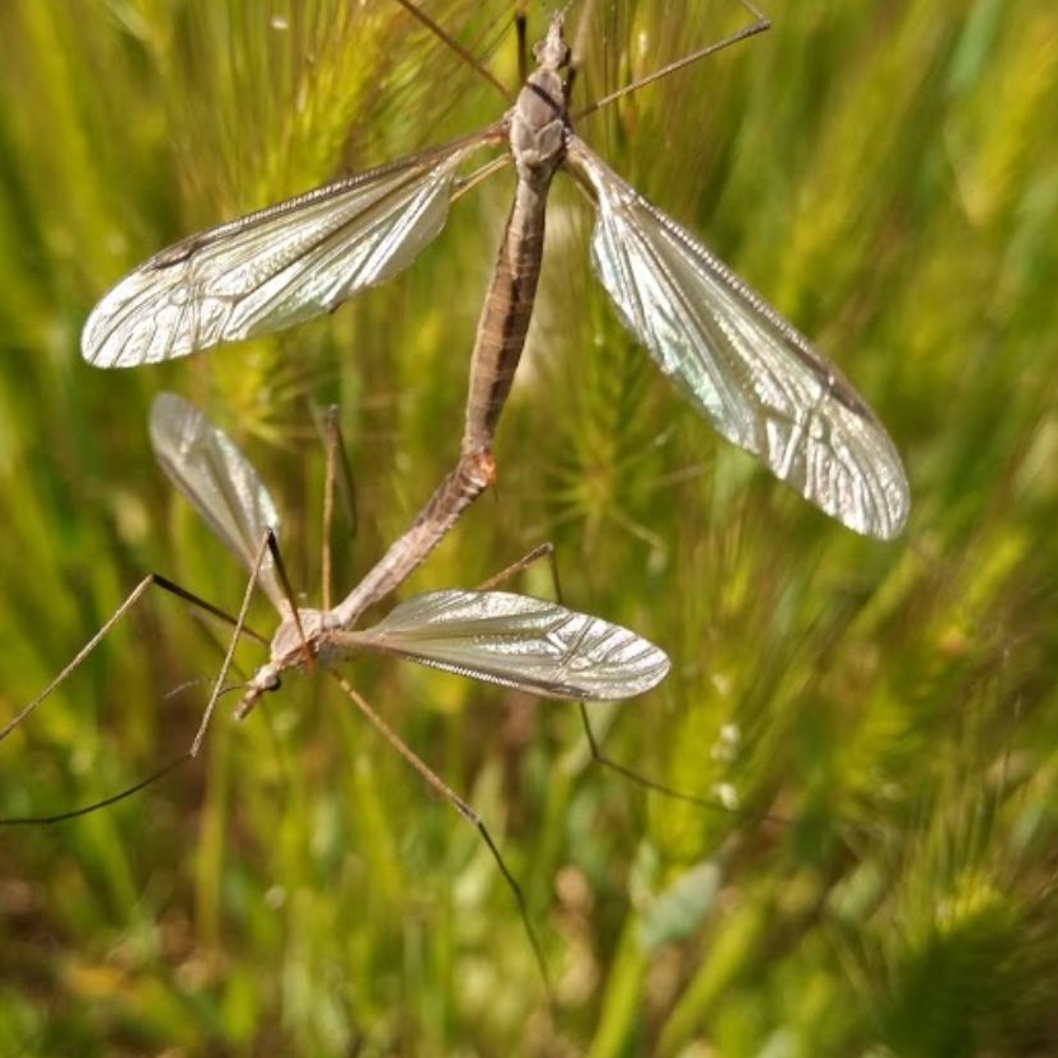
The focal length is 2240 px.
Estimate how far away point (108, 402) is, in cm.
14.3
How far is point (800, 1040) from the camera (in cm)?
12.8
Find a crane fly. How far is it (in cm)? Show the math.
Pixel: (625, 256)
Edge pixels: (165, 249), (888, 436)
Span in the image = √((888 − 165)² + (436 − 249)²) = 747 px
Real span ≈ 3.4 cm
Distance from the camera = focal length × real span / span in the image = 2240 × 3.4 / 747 = 10.2 cm
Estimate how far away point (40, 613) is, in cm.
13.1
